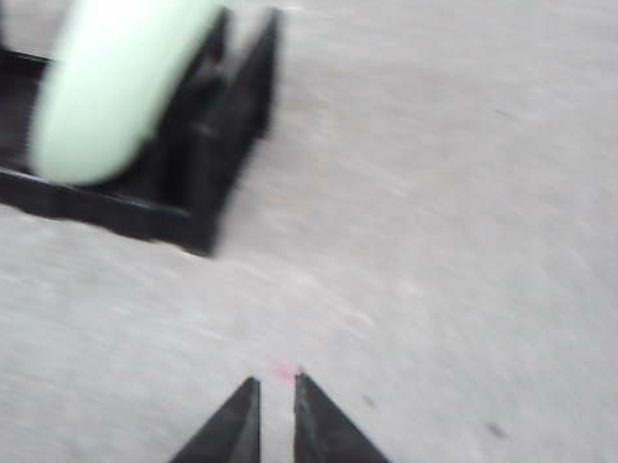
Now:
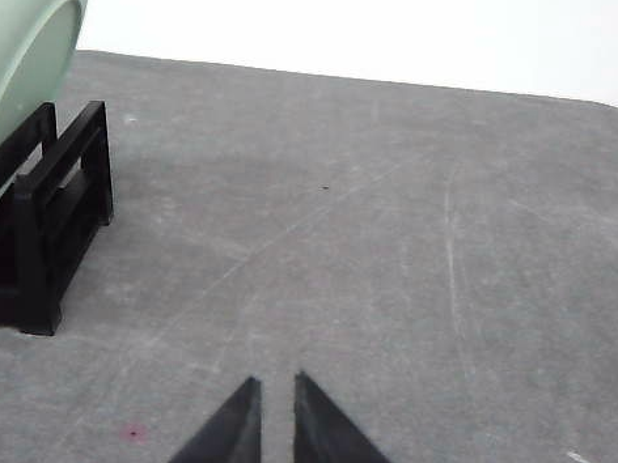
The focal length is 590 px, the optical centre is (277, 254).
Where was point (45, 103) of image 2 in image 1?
[220, 9]
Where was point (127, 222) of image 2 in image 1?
[284, 137]
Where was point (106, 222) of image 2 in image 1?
[263, 135]
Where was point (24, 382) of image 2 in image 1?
[187, 305]
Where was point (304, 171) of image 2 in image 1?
[478, 90]
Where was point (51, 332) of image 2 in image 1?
[212, 256]
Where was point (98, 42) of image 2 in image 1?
out of view
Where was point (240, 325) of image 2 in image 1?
[394, 271]
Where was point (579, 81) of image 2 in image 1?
out of view
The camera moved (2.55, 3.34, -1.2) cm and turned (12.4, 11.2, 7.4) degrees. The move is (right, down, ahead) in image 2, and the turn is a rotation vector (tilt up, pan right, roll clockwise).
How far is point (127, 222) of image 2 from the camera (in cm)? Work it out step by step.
Match in image 1: (284, 137)
Lens distortion: small
Corrected for the turn = (284, 137) rotated by (-12.4, -11.2, -7.4) degrees = (161, 273)
Disparity in y = 273 - 222 = 51 px
Pixels from centre = 273 - 254 = 19 px
Depth = (focal length · move down - pixels from centre · move ahead) / disparity = (590 · 3.34 - 19 · (-1.2)) / 51 = (1970.6 - (-22.8)) / 51 = 1993.4 / 51 = 39.1 cm
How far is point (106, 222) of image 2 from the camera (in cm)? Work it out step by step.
Match in image 1: (263, 135)
Lens distortion: small
Corrected for the turn = (263, 135) rotated by (-12.4, -11.2, -7.4) degrees = (140, 273)
Disparity in y = 273 - 222 = 51 px
Pixels from centre = 273 - 254 = 19 px
Depth = (focal length · move down - pixels from centre · move ahead) / disparity = (590 · 3.34 - 19 · (-1.2)) / 51 = (1970.6 - (-22.8)) / 51 = 1993.4 / 51 = 39.1 cm
